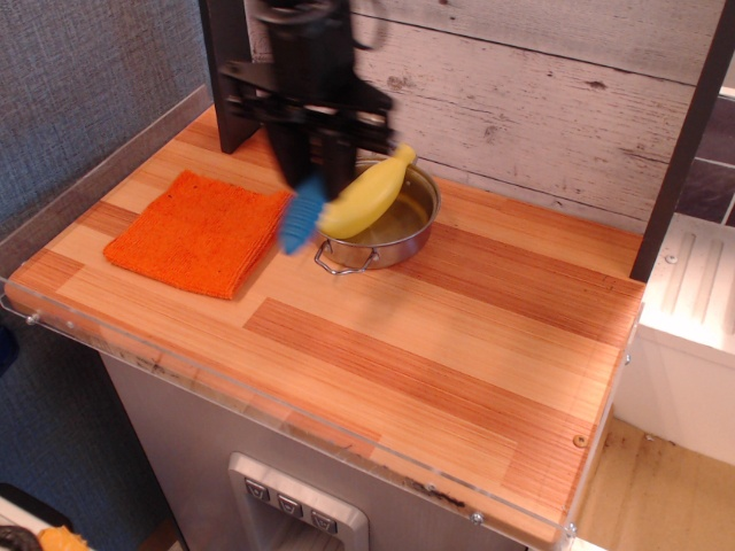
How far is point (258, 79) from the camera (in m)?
0.382
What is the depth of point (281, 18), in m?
0.332
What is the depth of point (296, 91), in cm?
36.6
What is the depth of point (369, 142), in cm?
37.5
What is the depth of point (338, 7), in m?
0.352
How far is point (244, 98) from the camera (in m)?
0.401
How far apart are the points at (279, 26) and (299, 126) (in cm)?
6.9
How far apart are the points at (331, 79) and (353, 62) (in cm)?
2.4
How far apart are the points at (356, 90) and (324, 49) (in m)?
0.028
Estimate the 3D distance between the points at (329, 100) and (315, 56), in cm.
2.5
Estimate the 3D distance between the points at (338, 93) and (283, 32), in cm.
4.2
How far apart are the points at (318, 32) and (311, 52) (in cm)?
1.0
